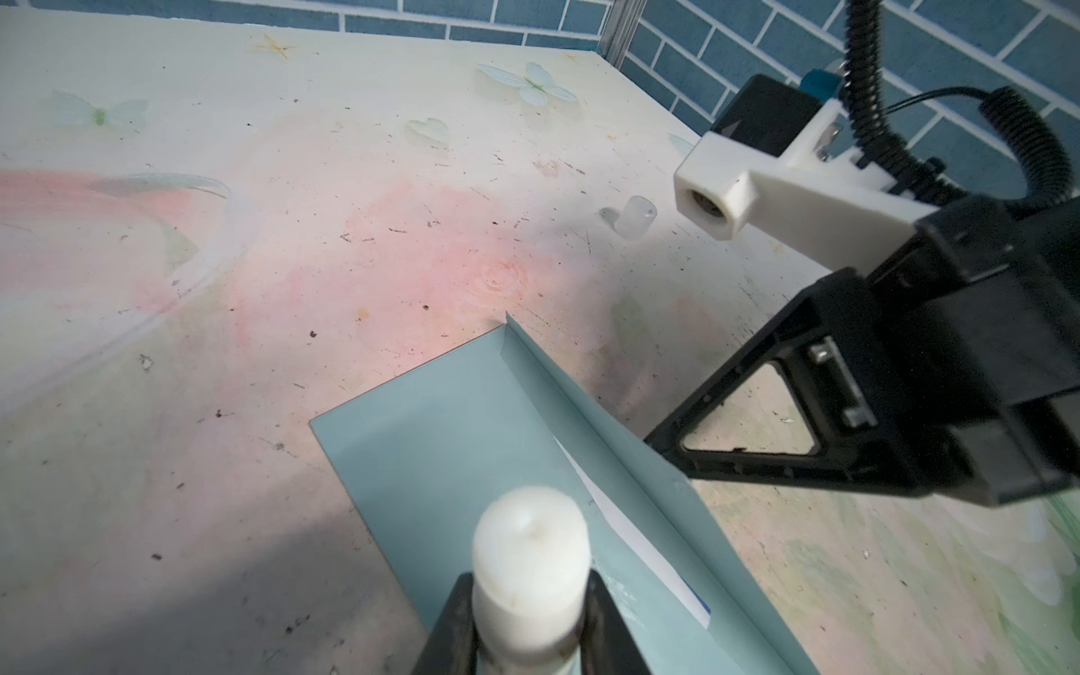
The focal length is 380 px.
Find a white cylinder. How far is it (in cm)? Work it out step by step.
Location: (530, 540)
Edges: (474, 580), (586, 580)
Span in the image = 586 - 474 = 112 px
Real span: about 2.1 cm
Depth = focal length * real span / span in the image = 380 * 2.1 / 112 = 7.1 cm
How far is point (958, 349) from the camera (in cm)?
9.4
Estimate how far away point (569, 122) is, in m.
0.411
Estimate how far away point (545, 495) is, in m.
0.076
